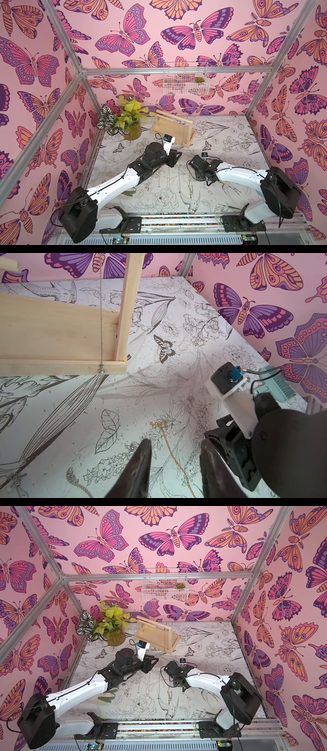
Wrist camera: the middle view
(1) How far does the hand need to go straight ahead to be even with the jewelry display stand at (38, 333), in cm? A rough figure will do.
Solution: Around 23cm.
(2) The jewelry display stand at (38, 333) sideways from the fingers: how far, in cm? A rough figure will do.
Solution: 27cm left.
